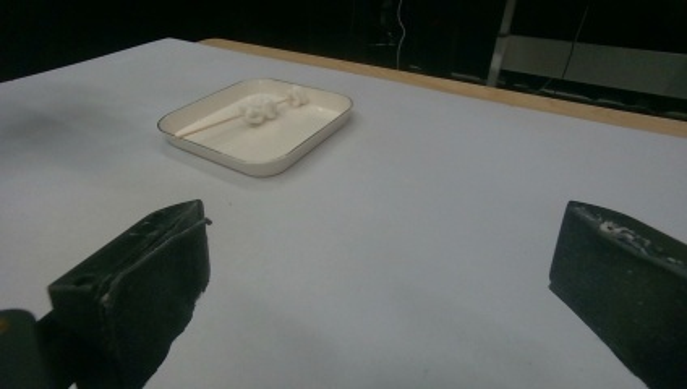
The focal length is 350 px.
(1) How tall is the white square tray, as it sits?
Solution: 19 mm
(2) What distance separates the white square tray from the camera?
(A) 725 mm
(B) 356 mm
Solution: B
